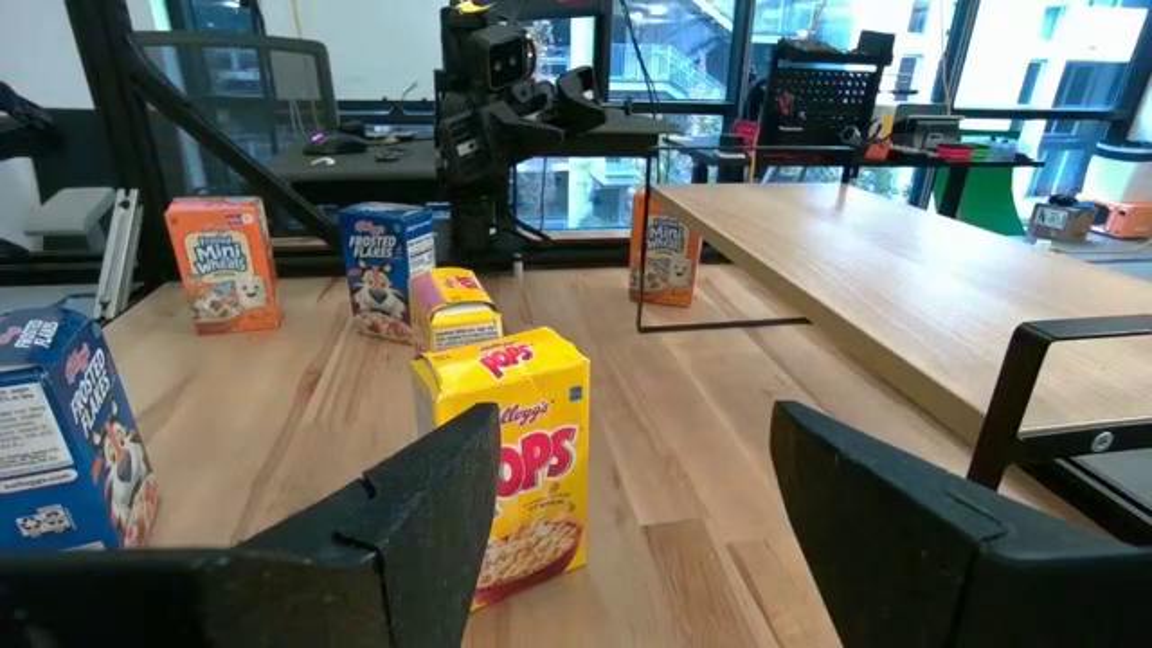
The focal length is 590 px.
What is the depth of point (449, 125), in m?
0.51
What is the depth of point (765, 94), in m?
2.16
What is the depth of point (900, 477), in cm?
7.2
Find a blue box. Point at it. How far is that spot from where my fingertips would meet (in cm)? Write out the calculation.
Where the fingertips would meet: at (644, 423), depth ≈ 10.9 cm
Blue box: at (386, 231), depth ≈ 51.4 cm
Ahead = object depth − fingertip depth = 51.4 − 10.9 = 40.5 cm
Right of the fingertips ≈ -18.8 cm
Down from the fingertips ≈ -10.1 cm
Total distance = √(ahead² + right² + down²) = √(40.5² + (-18.8)² + (-10.1)²) = 45.8 cm
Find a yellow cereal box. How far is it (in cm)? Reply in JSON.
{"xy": [454, 308], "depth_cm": 31.1}
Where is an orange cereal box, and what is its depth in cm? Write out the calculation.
Location: (218, 225)
Edges: (212, 198), (234, 329)
Size in the image = √((234 − 212)² + (329 − 198)²) = 133 px
True size ≈ 12.6 cm
Depth = focal length × true size ÷ size in the image = 590 × 12.6 ÷ 133 = 55.9 cm
